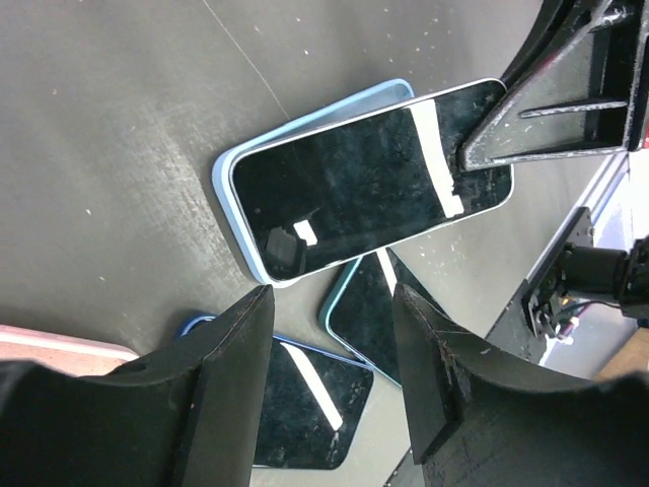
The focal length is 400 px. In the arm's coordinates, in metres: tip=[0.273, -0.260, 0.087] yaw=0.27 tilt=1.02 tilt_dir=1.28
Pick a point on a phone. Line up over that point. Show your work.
Phone: at (328, 195)
Going straight down, the gripper lands at: (240, 275)
Gap right in the picture ~ 0.034 m
Gap up in the picture ~ 0.040 m
Picture right, in the arm's axes = (cos(yaw), sin(yaw)) = (cos(0.27), sin(0.27)) = (0.964, 0.267)
Picture up, in the arm's axes = (-sin(yaw), cos(yaw)) = (-0.267, 0.964)
Move = gap right * picture right + gap up * picture up = 0.034 * (0.964, 0.267) + 0.040 * (-0.267, 0.964) = (0.022, 0.048) m
Goal = tip + move = (0.273, -0.260) + (0.022, 0.048) = (0.295, -0.212) m
Length of the move = sqrt(0.022**2 + 0.048**2) = 0.053 m
Lined up before the move (within 0.02 m)? 0.053 >= 0.02, so no
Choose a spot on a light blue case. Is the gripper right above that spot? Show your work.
Light blue case: at (392, 91)
Going straight down, the gripper lands at: (240, 275)
Gap right in the picture ~ 0.105 m
Gap up in the picture ~ 0.111 m
Picture right, in the arm's axes = (cos(yaw), sin(yaw)) = (cos(0.27), sin(0.27)) = (0.964, 0.267)
Picture up, in the arm's axes = (-sin(yaw), cos(yaw)) = (-0.267, 0.964)
Move = gap right * picture right + gap up * picture up = 0.105 * (0.964, 0.267) + 0.111 * (-0.267, 0.964) = (0.072, 0.135) m
Goal = tip + move = (0.273, -0.260) + (0.072, 0.135) = (0.345, -0.125) m
Length of the move = sqrt(0.072**2 + 0.135**2) = 0.153 m
Lined up (within 0.02 m)? 0.153 >= 0.02, so no
